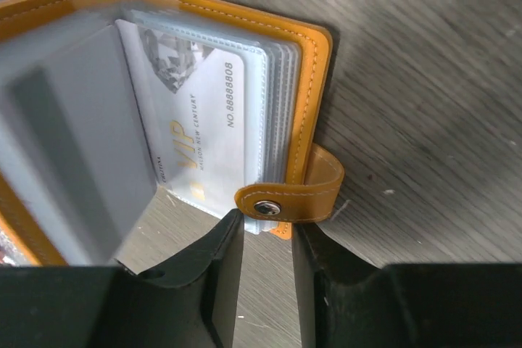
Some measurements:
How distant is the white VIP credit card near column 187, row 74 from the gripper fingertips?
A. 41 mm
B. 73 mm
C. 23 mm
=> B.
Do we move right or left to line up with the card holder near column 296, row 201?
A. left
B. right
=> B.
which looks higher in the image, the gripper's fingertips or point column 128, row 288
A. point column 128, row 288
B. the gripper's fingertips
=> B.
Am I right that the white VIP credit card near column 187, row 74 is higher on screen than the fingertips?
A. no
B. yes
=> B.
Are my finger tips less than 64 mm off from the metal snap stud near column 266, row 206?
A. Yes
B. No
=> A.
